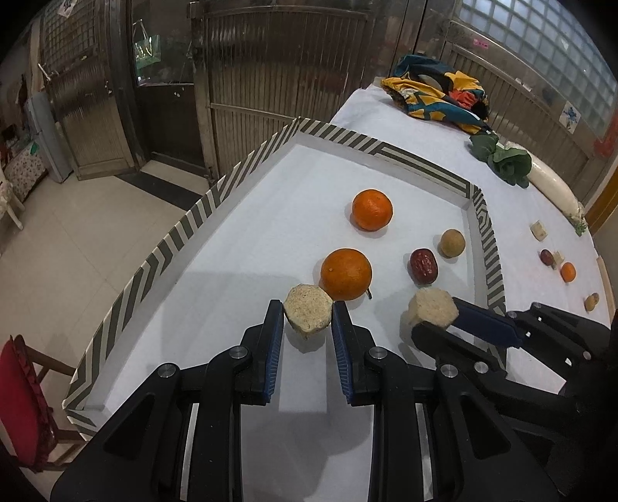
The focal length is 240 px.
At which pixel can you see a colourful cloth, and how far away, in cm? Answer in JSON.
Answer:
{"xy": [440, 93], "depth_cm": 37.3}

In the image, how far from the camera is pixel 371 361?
0.07 meters

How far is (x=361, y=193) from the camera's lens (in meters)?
0.18

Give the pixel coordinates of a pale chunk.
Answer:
(539,231)

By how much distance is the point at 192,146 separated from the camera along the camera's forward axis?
1.24m

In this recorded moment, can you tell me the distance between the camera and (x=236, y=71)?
68.3 centimetres

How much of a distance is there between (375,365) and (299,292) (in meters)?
0.06

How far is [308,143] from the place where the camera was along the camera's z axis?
0.849 feet

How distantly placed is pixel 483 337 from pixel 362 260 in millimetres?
93

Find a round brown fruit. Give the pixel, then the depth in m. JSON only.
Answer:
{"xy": [452, 242], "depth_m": 0.175}

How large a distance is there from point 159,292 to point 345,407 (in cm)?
13.4

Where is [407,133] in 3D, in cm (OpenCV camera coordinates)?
(17.4, -20.4, 34.3)

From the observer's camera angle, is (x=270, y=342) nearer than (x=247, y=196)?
Yes

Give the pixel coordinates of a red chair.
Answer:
[19,390]

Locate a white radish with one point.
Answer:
[552,185]

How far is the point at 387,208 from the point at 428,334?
10.4 centimetres

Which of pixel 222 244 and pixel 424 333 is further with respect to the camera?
pixel 222 244

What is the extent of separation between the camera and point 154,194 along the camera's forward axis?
128.9 cm

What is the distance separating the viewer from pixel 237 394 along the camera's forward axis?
6.6cm

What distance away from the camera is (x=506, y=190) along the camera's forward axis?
0.977 feet

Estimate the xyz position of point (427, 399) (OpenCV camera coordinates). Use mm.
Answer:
(43, 52, 64)

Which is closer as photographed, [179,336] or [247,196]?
[179,336]

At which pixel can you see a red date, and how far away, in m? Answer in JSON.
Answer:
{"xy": [424, 265], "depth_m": 0.160}
